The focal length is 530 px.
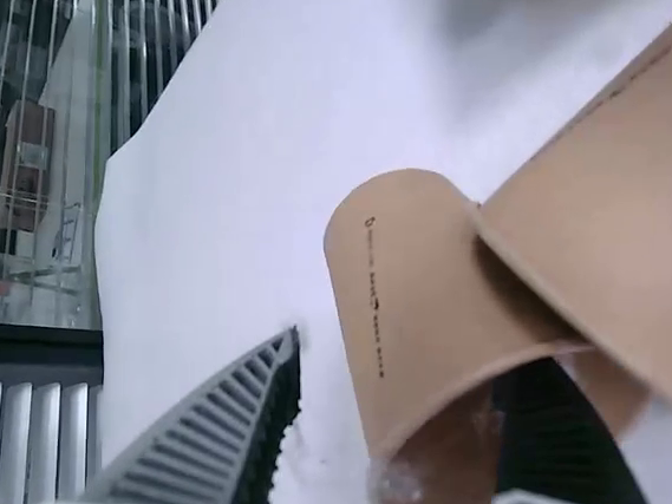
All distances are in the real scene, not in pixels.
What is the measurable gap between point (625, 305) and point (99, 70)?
79.0cm

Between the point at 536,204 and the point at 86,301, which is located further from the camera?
the point at 86,301

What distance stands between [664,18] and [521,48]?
45 mm

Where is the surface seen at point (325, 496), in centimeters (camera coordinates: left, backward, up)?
(0.5, -22.7, -10.3)

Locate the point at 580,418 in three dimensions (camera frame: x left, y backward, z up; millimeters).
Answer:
(-43, -95, -29)

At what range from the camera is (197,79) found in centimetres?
39.7

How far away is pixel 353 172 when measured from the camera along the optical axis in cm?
24.4

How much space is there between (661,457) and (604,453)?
64 millimetres

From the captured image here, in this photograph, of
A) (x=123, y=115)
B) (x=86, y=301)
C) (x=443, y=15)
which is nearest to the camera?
(x=443, y=15)

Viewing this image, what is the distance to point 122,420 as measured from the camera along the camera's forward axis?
42.7 centimetres

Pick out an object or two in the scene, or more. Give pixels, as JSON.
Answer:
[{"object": "paper cup", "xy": [413, 287]}]

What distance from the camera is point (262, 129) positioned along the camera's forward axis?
314 millimetres

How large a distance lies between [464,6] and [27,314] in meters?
0.515

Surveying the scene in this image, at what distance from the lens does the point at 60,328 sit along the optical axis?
508 millimetres

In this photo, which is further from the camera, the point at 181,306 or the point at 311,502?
the point at 181,306

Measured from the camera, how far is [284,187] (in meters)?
0.288

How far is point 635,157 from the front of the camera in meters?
0.088

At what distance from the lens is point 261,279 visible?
0.292m
